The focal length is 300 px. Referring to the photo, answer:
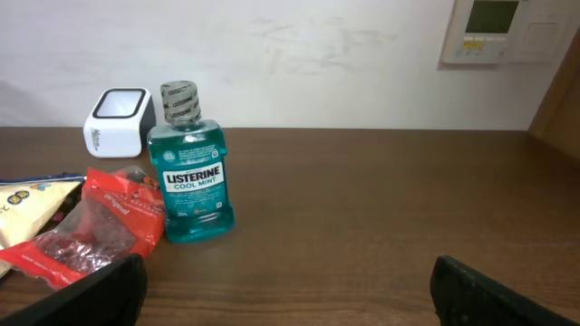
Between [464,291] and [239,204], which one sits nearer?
[464,291]

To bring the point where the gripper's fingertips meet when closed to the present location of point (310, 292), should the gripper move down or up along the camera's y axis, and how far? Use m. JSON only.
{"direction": "down", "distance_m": 0.089}

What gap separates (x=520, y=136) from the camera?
2.012ft

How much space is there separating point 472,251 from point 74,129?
0.728 m

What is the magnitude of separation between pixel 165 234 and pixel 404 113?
20.38 inches

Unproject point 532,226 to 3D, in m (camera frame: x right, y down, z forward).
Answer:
(0.307, 0.082, 0.365)

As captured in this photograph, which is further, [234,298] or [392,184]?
[392,184]

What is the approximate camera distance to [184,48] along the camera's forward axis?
1.795 feet

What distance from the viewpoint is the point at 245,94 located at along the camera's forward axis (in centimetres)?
59.5

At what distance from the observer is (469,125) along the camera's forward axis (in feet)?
2.109

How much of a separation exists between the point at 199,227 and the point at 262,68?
0.357 m

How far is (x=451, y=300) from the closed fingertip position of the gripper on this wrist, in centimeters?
4.9

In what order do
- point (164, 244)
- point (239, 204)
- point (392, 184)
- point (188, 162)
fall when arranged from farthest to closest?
point (392, 184) > point (239, 204) > point (164, 244) > point (188, 162)

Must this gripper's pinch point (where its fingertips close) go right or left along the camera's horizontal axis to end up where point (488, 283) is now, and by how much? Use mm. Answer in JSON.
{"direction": "right", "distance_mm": 50}

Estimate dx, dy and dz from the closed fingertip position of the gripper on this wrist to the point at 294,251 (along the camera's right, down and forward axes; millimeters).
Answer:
(9, 63, 228)

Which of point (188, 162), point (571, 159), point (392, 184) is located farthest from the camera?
point (571, 159)

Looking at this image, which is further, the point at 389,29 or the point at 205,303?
the point at 389,29

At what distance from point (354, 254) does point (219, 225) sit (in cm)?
15.3

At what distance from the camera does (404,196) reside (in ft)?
1.372

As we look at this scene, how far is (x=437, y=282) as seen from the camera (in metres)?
0.092

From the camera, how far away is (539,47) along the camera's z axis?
0.563m

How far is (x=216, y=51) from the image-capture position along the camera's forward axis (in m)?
0.551

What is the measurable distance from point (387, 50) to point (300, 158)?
0.271 metres

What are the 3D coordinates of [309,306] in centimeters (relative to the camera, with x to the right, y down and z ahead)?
(2.0, 13.1, 26.5)

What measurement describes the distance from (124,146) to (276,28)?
336mm

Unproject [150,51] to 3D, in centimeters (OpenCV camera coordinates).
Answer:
(-25.6, -20.8, 54.7)

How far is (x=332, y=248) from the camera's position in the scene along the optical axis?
328mm
